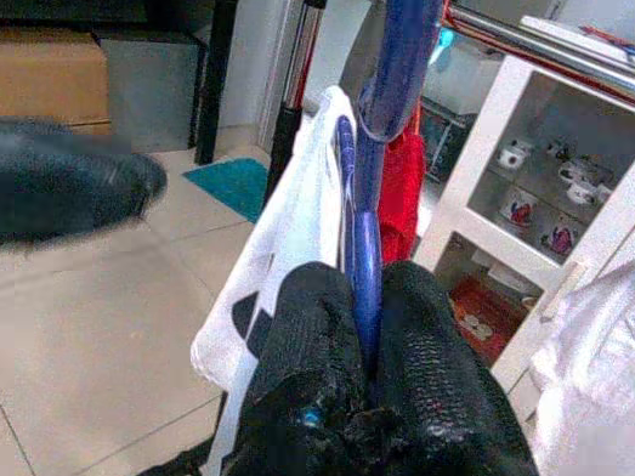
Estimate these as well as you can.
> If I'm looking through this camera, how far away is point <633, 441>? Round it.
~0.41 m
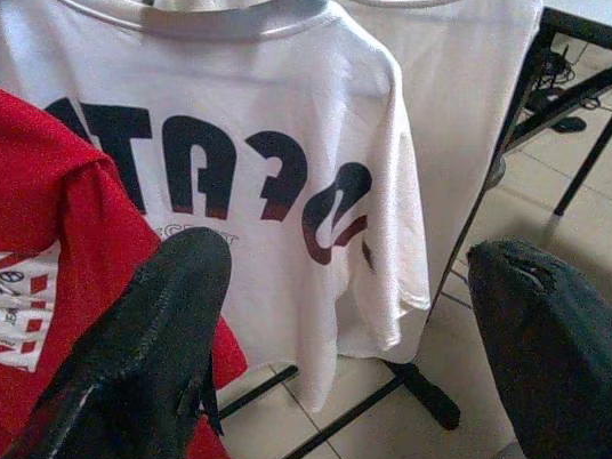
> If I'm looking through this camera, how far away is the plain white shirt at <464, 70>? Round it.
~0.44 m
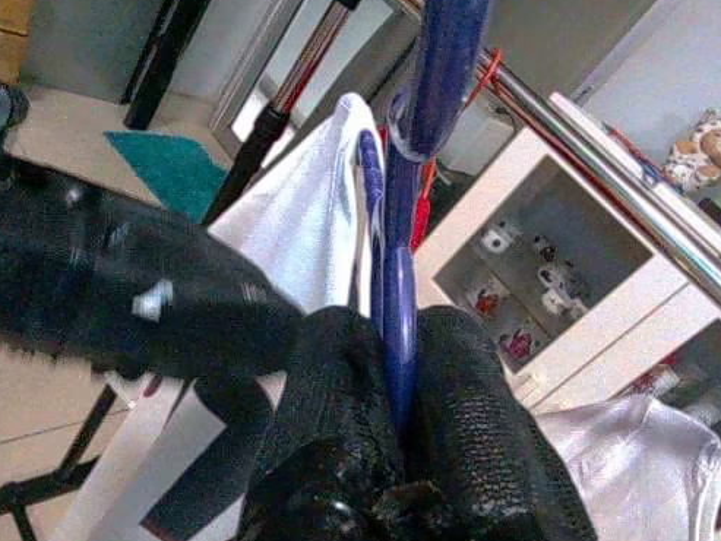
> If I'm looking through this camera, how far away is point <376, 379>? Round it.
~0.07 m
